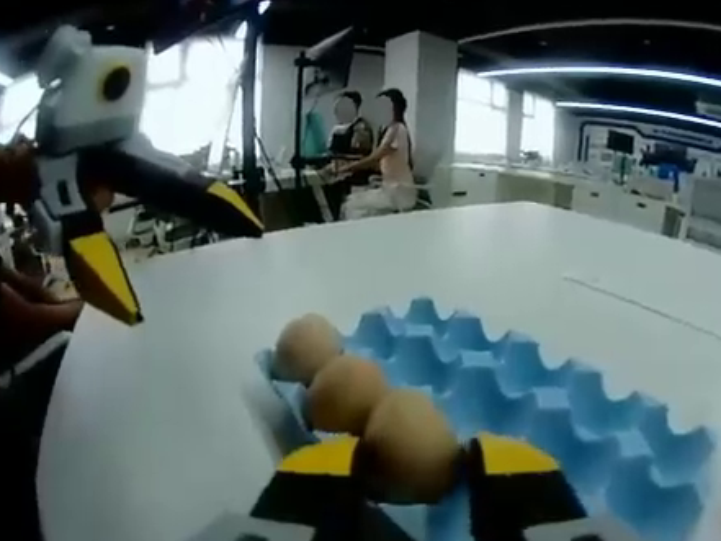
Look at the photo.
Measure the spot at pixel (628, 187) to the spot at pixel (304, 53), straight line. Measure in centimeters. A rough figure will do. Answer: approx 238 cm
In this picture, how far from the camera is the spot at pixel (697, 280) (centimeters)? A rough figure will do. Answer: The camera is 36 cm from the spot at pixel (697, 280).
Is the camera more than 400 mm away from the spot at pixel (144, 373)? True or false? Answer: False
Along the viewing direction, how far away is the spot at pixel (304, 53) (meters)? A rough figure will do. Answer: Maybe 1.60 m.
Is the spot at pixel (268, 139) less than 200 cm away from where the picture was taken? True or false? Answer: False
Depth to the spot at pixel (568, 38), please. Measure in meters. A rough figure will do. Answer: It's 2.93 m away.
